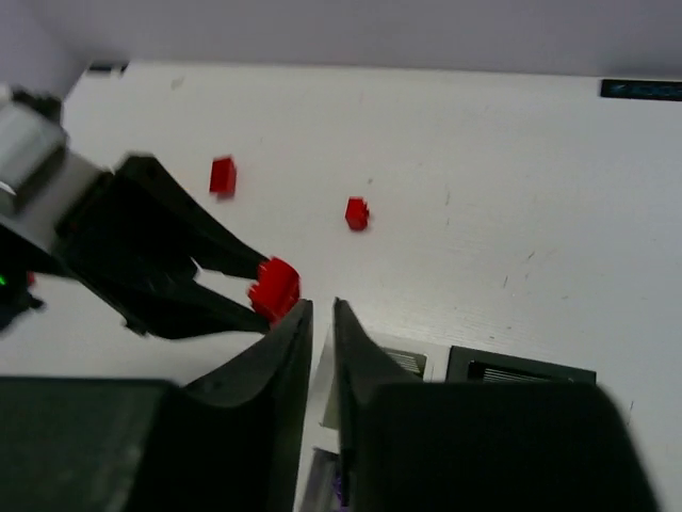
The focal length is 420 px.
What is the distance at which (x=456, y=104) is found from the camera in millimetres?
614

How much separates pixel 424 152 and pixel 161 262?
0.425m

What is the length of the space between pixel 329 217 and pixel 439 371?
30.4 centimetres

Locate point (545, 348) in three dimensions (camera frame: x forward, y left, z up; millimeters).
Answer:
(446, -219, -92)

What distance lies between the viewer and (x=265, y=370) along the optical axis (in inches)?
3.33

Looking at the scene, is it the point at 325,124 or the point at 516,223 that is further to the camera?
the point at 325,124

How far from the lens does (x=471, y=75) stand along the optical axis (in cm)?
62.9

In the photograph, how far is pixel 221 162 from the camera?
0.646 m

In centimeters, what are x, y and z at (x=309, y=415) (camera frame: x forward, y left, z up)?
(34.7, 2.7, -12.8)

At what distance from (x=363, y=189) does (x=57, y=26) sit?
762mm

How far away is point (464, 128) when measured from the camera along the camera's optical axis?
0.592 m

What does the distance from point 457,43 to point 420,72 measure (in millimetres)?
76

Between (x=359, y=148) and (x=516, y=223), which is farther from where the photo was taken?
(x=359, y=148)

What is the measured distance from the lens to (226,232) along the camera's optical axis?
0.276m

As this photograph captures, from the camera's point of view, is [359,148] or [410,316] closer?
[410,316]

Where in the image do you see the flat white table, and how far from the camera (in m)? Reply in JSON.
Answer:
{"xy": [512, 171], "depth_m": 0.546}

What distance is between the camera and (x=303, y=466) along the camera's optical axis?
0.331 meters

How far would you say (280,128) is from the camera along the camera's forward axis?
680 millimetres
